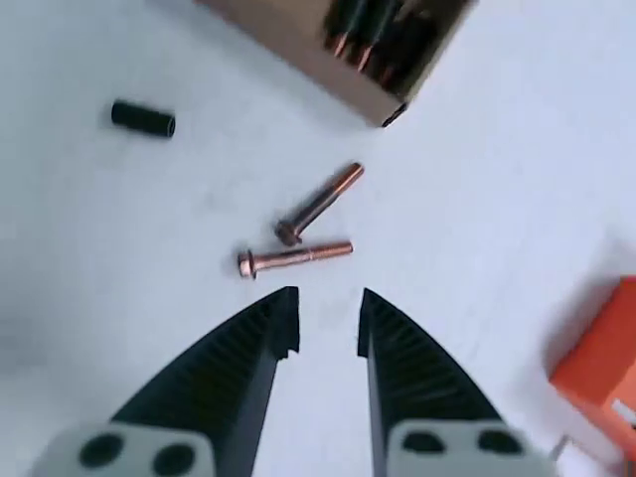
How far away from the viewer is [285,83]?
0.973 feet

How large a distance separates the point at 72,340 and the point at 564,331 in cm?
32.5

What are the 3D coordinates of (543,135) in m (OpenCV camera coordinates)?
(0.153, -0.073, 0.319)

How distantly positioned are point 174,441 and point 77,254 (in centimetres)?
23.8

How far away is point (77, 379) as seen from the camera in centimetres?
27.2

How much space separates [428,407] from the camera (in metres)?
0.088

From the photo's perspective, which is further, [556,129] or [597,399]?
[556,129]

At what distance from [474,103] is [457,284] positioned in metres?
0.126

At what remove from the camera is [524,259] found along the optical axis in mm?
314

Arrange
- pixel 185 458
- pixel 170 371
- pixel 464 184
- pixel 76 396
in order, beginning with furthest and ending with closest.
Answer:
pixel 464 184 → pixel 76 396 → pixel 170 371 → pixel 185 458

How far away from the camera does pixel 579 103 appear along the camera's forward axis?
32.3 cm

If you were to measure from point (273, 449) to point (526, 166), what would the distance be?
256mm

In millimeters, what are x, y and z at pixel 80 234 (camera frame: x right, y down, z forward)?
(-151, -3, 275)

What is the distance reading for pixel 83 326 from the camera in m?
0.274

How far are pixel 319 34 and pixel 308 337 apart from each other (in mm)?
202

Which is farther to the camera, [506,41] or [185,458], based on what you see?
[506,41]

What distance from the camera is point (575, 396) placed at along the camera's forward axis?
0.292 metres

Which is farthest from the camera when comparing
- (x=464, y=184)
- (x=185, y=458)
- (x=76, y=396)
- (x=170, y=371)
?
(x=464, y=184)

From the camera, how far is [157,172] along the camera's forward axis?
0.928 feet

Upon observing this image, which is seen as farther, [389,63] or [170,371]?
[389,63]

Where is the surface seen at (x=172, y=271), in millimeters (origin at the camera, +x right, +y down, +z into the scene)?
(-97, 21, 282)

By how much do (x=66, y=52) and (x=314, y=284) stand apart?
0.700 ft

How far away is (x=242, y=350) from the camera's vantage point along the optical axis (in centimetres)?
10.6
